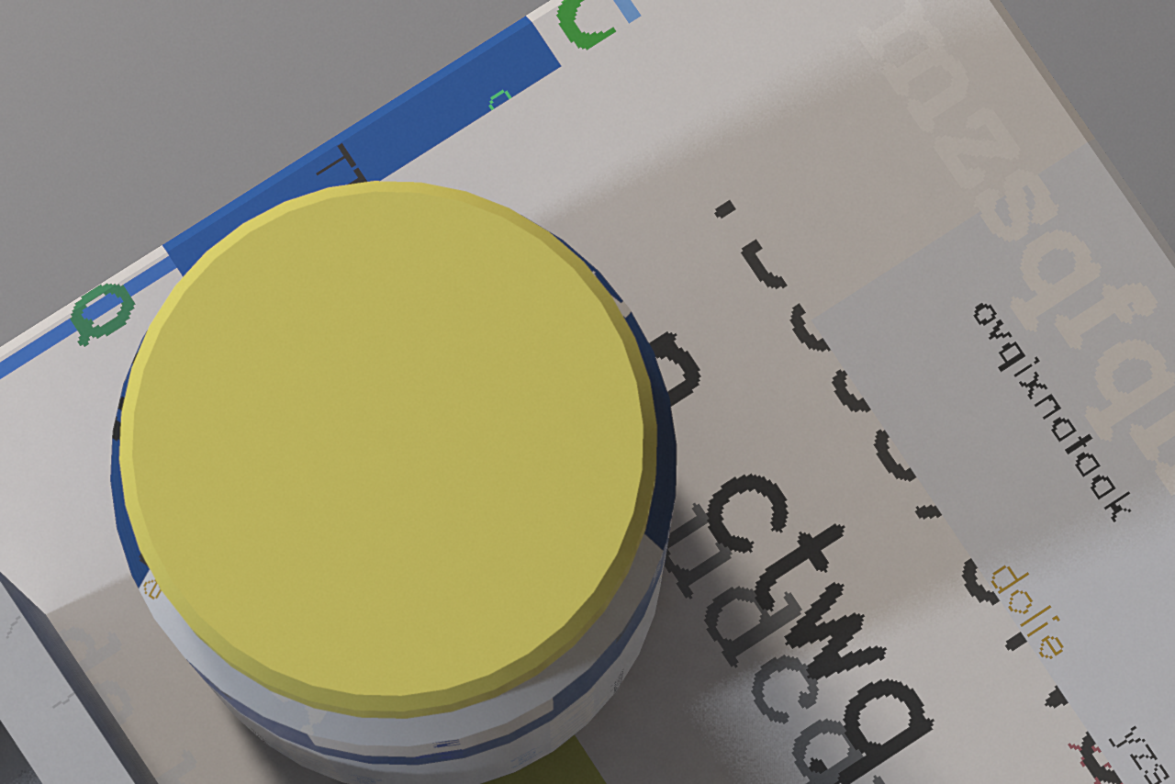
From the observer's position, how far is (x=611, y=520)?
0.578 meters

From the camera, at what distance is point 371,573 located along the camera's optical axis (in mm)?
576

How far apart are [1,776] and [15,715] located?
0.240 ft

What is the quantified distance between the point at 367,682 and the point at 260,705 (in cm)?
2.5

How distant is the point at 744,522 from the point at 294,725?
12.4 centimetres

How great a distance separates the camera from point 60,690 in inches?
24.07

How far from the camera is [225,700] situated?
24.76 inches

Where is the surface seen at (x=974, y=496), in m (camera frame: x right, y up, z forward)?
(0.065, -0.018, 0.693)

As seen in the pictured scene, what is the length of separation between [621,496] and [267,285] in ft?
0.192

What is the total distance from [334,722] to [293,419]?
45mm

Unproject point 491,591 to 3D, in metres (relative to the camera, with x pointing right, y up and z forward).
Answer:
(-0.013, -0.028, 0.576)

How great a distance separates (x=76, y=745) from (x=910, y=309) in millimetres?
171

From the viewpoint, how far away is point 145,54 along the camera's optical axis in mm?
1400

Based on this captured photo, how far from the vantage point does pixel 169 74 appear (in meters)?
1.399

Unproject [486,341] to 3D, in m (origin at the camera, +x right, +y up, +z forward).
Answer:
(-0.014, 0.007, 0.582)

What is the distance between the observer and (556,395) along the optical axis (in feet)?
1.906

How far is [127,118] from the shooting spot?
1.396 metres

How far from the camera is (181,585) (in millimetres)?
576
